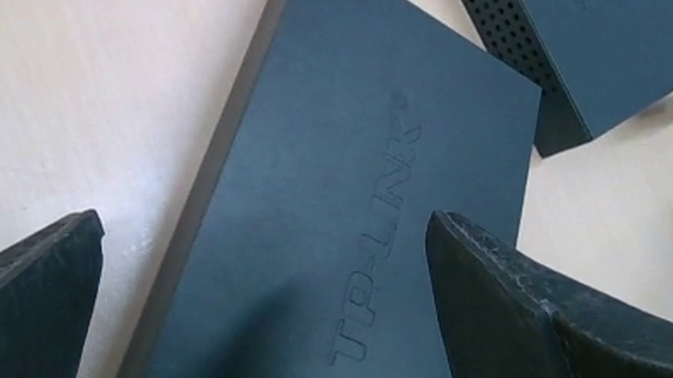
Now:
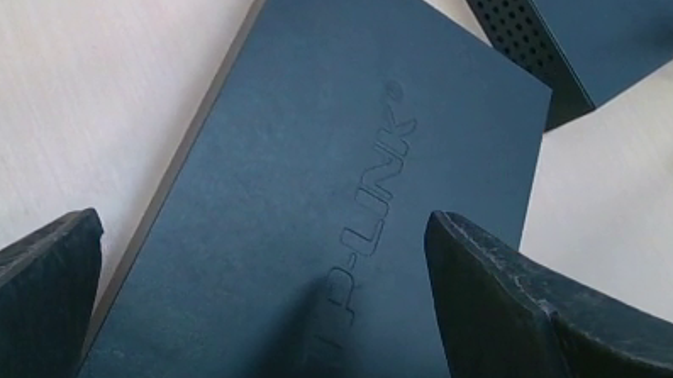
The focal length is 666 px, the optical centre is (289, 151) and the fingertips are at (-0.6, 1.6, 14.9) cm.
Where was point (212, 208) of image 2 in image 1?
[243, 224]
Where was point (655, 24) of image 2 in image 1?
[652, 59]
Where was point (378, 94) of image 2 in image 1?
[387, 104]
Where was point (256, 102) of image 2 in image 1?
[278, 121]
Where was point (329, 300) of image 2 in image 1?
[352, 302]
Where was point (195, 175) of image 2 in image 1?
[226, 195]
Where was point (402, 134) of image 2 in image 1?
[409, 142]
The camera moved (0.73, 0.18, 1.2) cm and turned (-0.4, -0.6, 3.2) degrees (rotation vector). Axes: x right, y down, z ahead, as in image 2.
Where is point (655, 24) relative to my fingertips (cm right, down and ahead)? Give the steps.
Same point in image 1: (652, 59)
Lens distortion: small
Without the rotation = (652, 59) rotated by (0.4, 0.6, -3.2) degrees = (656, 33)
Shift in y = 33 - 24 = 9 px, too small to triangulate
Estimated depth ≈ 26.1 cm
Right of the camera ≈ 14.5 cm
Down from the camera ≈ -5.0 cm
From the fingertips = (right, down, depth) - fingertips = (14.5, -5.0, 26.1) - (-0.6, 1.6, 14.9) = (15.1, -6.6, 11.2) cm
Would closing now pinch that exact spot? no
